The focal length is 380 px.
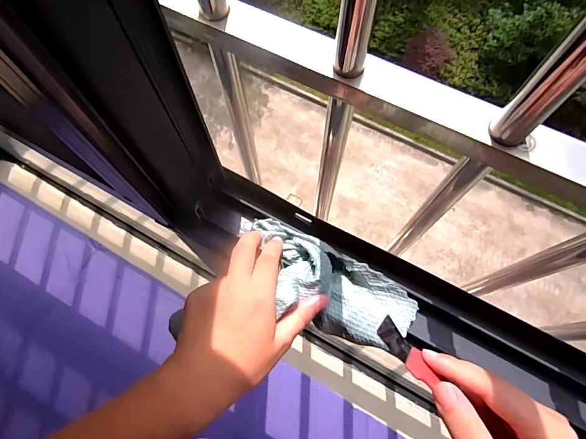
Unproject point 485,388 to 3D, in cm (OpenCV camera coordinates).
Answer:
(11.4, 10.0, 22.9)

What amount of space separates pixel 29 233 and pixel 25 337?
281mm

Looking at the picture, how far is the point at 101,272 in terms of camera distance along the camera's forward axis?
3.262ft

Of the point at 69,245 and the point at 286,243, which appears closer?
the point at 286,243

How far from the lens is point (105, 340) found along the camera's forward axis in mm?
936

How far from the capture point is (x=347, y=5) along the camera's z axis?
0.21 metres

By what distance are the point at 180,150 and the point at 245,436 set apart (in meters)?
0.79

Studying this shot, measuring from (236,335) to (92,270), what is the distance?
880 millimetres

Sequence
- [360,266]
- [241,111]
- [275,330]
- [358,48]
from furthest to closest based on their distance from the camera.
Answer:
[241,111] > [360,266] > [275,330] > [358,48]

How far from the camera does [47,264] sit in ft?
3.31

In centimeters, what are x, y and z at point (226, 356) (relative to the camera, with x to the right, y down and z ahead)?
(-4.7, 9.6, 26.5)

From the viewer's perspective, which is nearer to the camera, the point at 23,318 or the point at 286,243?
the point at 286,243

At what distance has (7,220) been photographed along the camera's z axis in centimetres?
105.5

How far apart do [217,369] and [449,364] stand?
153 mm

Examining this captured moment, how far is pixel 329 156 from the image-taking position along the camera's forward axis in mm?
369

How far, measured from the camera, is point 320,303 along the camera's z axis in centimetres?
31.2

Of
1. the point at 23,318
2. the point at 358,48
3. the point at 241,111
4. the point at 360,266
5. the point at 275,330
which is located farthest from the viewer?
the point at 23,318

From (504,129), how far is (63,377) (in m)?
1.05

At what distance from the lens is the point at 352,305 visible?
0.33m

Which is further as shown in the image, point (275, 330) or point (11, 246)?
point (11, 246)

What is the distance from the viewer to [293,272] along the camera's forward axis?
0.34 m

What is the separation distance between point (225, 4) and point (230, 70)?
0.206ft

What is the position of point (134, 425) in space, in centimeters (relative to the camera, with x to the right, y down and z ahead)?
(-10.7, 13.9, 25.5)
